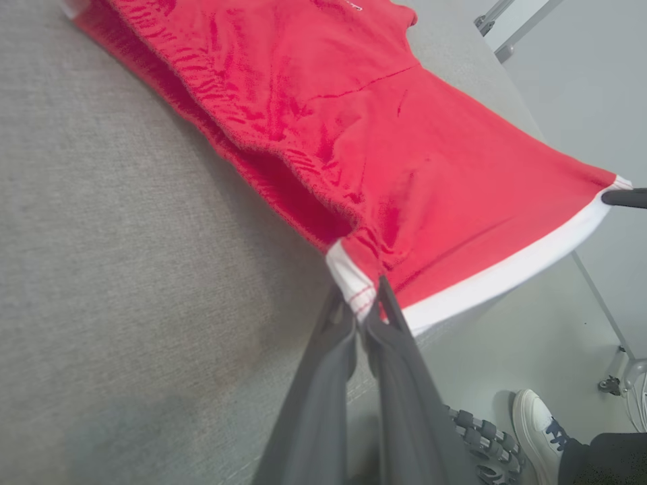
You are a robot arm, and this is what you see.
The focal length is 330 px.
Prompt: What's the front-to-back distance from pixel (181, 338) to pixel (353, 77), relative to the camera, in centimeters?
Response: 6.6 cm

Prompt: Estimate the camera's range to pixel (32, 341). Answer in centimeters.
Response: 12.1 cm

Prompt: How far is pixel (180, 384) from where the picture was taken, in centimeters?
Response: 14.1 cm

Prompt: Pixel (39, 213) — depth, in centimeters?
Response: 13.3 cm

